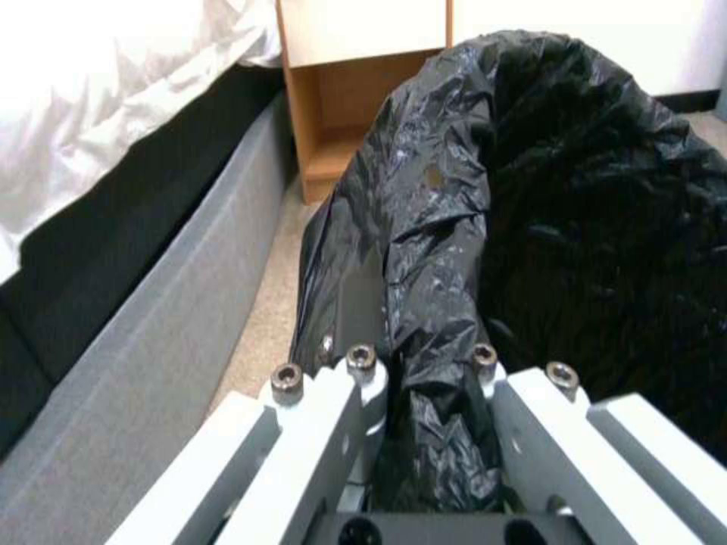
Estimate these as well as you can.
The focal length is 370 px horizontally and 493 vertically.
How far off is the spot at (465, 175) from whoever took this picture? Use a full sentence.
The z-distance from the camera to the spot at (465, 175) is 11.8 cm.

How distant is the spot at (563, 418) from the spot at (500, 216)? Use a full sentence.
A string stretched from the spot at (500, 216) to the spot at (563, 418) would measure 12.9 cm.

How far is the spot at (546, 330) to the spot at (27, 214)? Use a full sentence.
In the real scene, the spot at (546, 330) and the spot at (27, 214) are separated by 40.7 cm, point to point.

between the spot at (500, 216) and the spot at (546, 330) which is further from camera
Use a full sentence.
Checking the spot at (500, 216) against the spot at (546, 330), the farther from the camera turns out to be the spot at (546, 330).

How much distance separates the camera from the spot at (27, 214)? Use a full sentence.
The camera sees the spot at (27, 214) at a depth of 31.0 cm.

